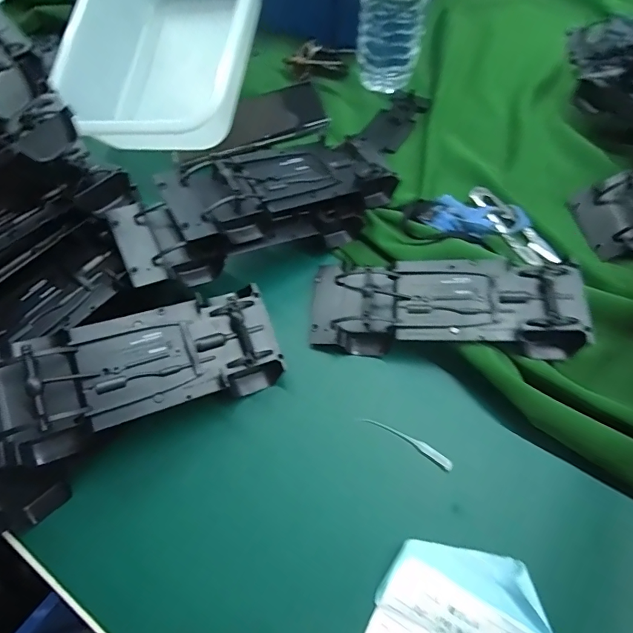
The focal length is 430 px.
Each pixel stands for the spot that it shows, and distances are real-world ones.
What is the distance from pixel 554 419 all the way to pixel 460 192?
0.728ft

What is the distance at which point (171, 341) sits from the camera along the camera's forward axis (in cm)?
29.1

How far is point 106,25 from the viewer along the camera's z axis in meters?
0.425

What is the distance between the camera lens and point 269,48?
0.503 m

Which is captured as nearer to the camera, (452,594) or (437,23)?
(452,594)

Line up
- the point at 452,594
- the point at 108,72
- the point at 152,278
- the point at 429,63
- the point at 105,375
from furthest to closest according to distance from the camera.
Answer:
1. the point at 429,63
2. the point at 108,72
3. the point at 152,278
4. the point at 105,375
5. the point at 452,594

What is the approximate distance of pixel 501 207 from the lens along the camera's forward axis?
388 millimetres

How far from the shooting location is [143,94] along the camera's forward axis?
1.465ft

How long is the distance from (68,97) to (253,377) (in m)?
0.329

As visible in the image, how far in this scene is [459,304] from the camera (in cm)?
31.2

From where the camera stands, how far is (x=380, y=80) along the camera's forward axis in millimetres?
486

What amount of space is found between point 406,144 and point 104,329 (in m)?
0.338

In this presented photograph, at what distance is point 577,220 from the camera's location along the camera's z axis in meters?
0.385

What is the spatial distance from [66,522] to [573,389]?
1.135 ft

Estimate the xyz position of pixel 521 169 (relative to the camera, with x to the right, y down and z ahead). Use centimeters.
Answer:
(20.1, -14.4, 41.6)

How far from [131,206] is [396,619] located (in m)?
0.326

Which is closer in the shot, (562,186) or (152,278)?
(152,278)

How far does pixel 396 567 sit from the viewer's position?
252 mm

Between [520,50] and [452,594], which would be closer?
[452,594]

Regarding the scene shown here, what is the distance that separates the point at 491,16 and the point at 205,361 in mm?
568

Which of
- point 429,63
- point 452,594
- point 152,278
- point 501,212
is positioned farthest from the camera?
point 429,63

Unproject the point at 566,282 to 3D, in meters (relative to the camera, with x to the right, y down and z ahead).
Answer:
(0.175, -0.024, 0.299)

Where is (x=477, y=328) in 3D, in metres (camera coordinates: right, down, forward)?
(0.114, 0.008, 0.302)
